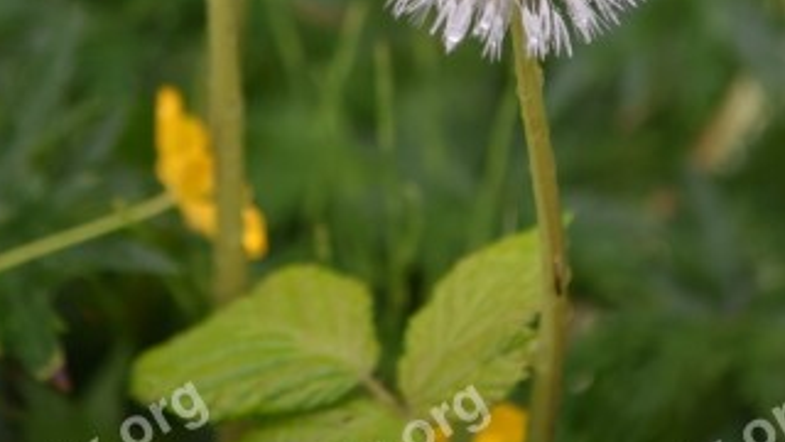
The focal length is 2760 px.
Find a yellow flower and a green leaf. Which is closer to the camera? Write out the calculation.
Yellow flower: at (195, 170), depth ≈ 45.5 cm
Green leaf: at (273, 347), depth ≈ 40.3 cm
Compare the depths: 40.3 < 45.5
Answer: green leaf
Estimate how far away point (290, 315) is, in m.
0.407
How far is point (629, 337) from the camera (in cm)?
47.4
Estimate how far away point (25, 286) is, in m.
0.429
